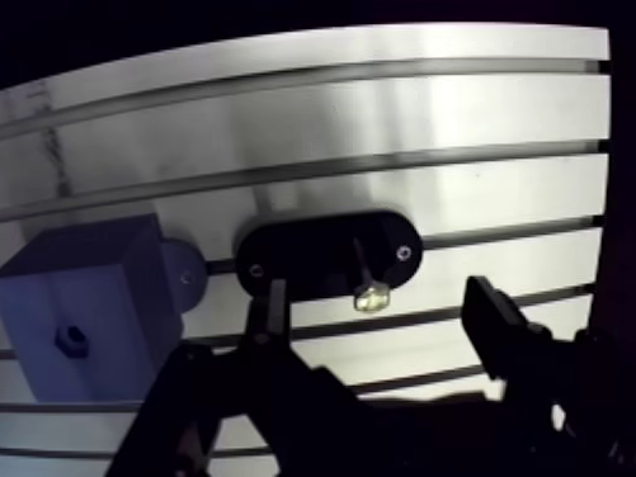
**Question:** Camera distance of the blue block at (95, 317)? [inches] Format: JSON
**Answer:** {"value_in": 7.9}

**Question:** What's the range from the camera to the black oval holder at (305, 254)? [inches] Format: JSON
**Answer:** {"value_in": 10.2}

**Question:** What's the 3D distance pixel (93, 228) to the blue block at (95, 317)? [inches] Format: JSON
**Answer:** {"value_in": 2.5}

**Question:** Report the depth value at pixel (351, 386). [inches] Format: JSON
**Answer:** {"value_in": 12.5}

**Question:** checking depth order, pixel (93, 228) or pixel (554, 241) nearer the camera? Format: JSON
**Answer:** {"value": "pixel (93, 228)"}

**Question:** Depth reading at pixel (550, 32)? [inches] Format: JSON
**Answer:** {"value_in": 9.4}

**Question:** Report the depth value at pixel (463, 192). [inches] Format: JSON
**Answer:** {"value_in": 10.6}

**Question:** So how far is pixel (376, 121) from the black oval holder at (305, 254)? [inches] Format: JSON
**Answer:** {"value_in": 3.2}

